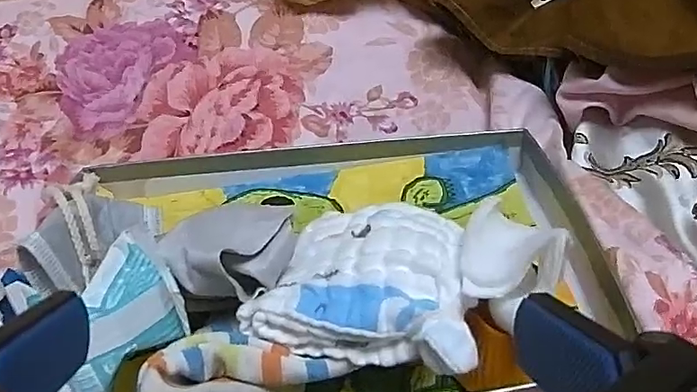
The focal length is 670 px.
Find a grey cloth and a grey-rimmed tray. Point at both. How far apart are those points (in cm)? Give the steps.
Grey cloth: pixel (226, 253), depth ≈ 32.9 cm
Grey-rimmed tray: pixel (551, 200), depth ≈ 43.8 cm
Offset across the image ≈ 21.0 cm
Depth offset = 43.8 − 32.9 = 10.9 cm
Distance = √(offset across the image² + depth offset²) = √(21.0² + 10.9²) = 23.7 cm
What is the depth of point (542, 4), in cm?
57.3
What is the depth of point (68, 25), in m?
0.62
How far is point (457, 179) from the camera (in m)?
0.50
